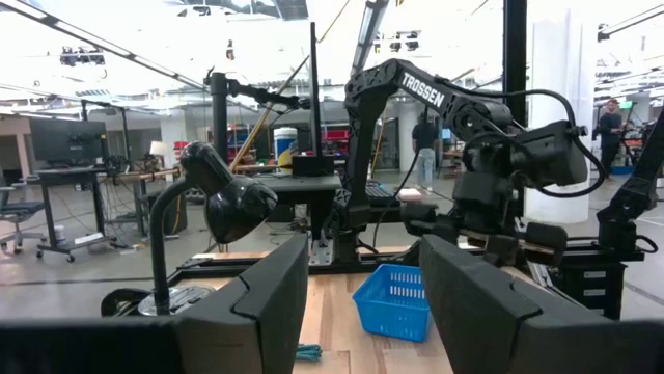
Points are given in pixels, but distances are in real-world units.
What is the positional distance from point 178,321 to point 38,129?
173.44 inches

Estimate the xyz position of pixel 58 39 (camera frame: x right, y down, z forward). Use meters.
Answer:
(-3.530, -1.917, 4.253)

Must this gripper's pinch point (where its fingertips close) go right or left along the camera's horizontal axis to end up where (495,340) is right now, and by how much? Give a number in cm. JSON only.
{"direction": "right", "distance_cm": 2.1}

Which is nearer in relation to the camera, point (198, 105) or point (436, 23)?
point (436, 23)

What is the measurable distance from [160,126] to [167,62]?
88.3 cm

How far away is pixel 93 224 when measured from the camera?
395.2 cm

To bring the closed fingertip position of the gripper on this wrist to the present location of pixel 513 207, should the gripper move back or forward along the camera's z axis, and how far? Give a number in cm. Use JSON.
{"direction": "forward", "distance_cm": 29.1}

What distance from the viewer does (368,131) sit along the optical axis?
654 millimetres

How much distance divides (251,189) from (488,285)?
510 mm

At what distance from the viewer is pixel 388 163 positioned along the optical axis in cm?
400.1

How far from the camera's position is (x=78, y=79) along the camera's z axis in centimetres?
437.6

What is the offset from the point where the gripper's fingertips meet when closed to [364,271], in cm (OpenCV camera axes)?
(5.3, 15.3, 60.1)

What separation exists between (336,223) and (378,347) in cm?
30.9

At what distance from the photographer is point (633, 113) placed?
398.6 cm

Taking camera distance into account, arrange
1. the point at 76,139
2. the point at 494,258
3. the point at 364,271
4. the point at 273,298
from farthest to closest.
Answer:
the point at 76,139, the point at 364,271, the point at 494,258, the point at 273,298

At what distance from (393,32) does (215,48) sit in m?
2.253

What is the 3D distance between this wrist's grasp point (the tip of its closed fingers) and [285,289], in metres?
0.041

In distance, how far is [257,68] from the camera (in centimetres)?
439.8

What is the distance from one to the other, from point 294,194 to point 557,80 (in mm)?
3137

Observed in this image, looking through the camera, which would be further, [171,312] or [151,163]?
[151,163]

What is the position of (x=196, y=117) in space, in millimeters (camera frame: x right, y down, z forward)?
(-1939, -1012, 4698)

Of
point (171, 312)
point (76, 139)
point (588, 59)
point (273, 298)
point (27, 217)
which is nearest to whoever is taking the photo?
point (273, 298)

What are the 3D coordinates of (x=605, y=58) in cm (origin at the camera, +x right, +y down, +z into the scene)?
(324.5, -157.6, 399.2)

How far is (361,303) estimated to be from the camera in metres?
0.472

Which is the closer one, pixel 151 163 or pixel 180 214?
pixel 180 214

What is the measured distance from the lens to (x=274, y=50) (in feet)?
14.141

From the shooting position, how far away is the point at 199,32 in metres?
4.172
